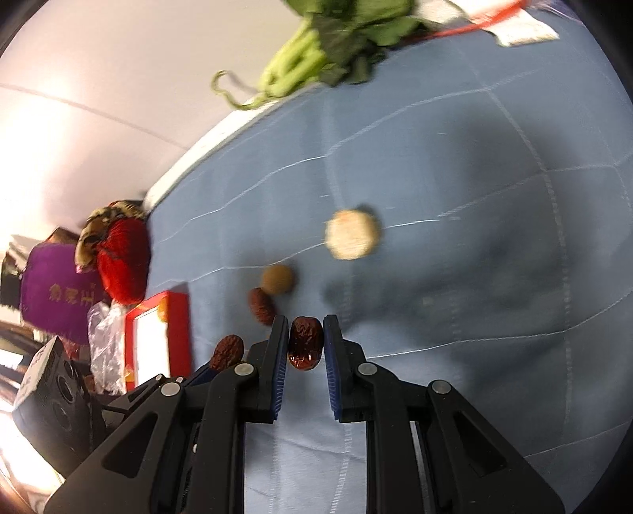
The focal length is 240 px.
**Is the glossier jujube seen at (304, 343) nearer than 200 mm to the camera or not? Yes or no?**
Yes.

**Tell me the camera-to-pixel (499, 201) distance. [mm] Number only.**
90

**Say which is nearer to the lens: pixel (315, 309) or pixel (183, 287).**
pixel (315, 309)

